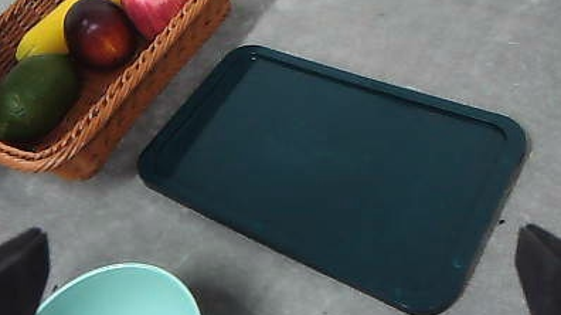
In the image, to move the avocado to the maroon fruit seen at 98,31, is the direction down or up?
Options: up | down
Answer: up
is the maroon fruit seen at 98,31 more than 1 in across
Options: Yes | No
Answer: Yes
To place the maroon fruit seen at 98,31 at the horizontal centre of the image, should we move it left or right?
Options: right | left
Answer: right
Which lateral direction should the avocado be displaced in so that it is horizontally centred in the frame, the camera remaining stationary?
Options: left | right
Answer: right
